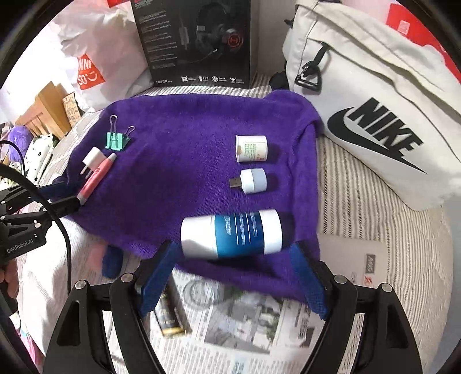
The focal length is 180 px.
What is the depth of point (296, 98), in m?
0.193
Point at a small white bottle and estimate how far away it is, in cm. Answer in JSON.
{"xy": [251, 149], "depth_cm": 17.6}
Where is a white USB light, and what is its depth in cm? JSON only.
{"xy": [254, 181], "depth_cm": 16.2}
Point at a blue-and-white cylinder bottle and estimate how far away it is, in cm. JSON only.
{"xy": [232, 233], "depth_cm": 12.5}
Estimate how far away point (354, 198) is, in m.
0.177
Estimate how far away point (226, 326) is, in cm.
12.5
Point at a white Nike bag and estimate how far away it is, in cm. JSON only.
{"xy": [371, 115], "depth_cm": 13.8}
